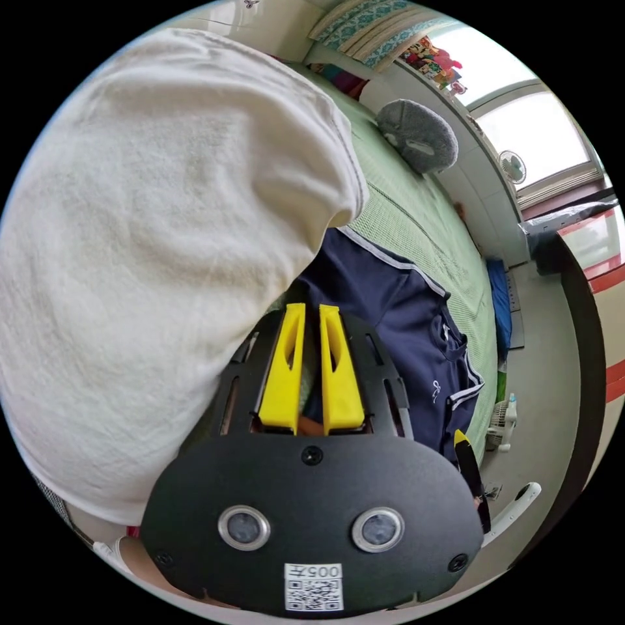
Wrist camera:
Of the point at (398,340) and the point at (318,198), the one farther from the camera is the point at (398,340).
Comparing the point at (333,395) and the point at (431,222), the more distant object is the point at (431,222).
Comparing how far the point at (459,392) and the point at (263,252) are from the camera, the farther is the point at (459,392).
